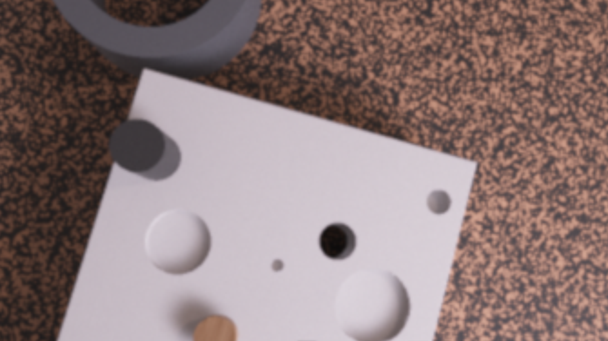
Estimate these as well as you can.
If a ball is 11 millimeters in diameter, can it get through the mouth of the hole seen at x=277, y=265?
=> No.
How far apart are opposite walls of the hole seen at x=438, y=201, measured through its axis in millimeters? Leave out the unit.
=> 13
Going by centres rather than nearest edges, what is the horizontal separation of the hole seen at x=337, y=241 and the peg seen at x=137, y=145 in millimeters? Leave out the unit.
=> 97
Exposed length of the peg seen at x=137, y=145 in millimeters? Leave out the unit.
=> 36
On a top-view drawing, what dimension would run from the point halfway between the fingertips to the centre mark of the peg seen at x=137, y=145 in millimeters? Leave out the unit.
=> 113
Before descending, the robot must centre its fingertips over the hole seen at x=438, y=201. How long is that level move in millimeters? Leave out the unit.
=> 77
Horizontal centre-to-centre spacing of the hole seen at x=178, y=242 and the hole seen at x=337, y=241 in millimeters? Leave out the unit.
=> 77
